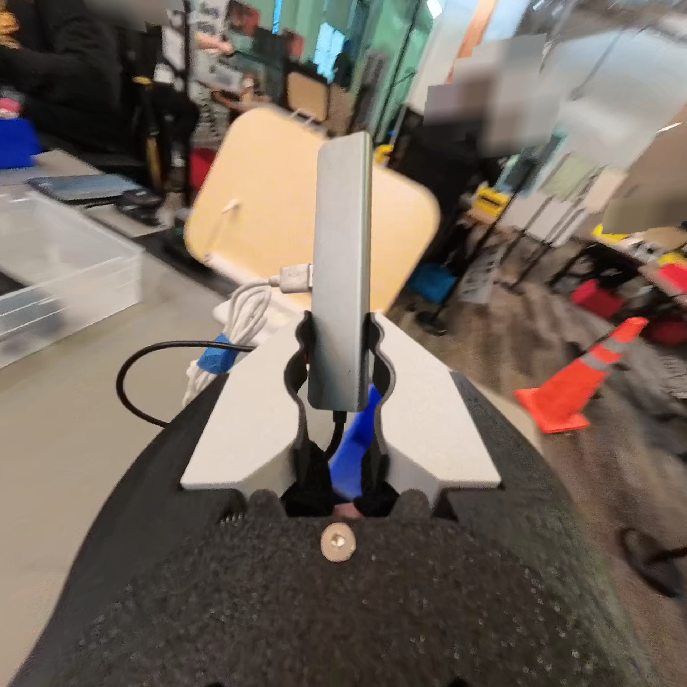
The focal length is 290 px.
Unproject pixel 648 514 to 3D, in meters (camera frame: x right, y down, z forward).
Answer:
(1.540, 0.866, 1.457)

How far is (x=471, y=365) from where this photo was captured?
6.276 ft

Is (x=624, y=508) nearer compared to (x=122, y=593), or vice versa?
(x=122, y=593)

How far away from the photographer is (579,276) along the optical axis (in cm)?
415.4

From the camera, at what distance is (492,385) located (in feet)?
5.97

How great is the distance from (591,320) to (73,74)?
4460mm

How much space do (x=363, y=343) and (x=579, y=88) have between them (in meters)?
6.72

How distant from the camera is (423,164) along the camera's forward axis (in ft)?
4.84

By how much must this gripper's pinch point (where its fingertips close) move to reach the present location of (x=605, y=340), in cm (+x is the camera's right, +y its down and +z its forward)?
(128.3, 0.0, 125.8)

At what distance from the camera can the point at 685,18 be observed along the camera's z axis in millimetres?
3349

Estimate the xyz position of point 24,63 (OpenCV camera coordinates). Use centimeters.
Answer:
(-86.0, -75.4, 77.6)

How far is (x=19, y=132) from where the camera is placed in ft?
2.16

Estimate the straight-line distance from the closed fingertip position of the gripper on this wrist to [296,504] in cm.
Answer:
20.0

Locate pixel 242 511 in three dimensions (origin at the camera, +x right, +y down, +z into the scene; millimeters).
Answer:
(-23, 37, 64)

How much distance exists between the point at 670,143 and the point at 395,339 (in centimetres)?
684.3

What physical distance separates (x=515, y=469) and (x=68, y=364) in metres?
0.52

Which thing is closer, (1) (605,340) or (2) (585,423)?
(1) (605,340)

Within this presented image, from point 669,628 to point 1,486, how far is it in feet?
6.49

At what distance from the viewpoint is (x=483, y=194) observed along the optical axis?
2.17 metres

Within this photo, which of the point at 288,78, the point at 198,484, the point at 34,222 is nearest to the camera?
the point at 198,484

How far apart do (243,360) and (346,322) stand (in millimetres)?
50

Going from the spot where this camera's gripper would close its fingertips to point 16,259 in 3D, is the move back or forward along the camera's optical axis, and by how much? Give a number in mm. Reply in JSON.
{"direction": "forward", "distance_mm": 317}

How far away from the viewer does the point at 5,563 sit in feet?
0.81

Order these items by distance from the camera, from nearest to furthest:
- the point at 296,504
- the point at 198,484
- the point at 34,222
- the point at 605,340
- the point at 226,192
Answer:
the point at 198,484
the point at 296,504
the point at 226,192
the point at 34,222
the point at 605,340

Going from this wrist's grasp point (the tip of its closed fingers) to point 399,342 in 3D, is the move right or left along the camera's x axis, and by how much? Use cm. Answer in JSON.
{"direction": "right", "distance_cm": 2.2}

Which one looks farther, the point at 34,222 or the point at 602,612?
the point at 34,222

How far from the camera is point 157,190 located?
1250 mm
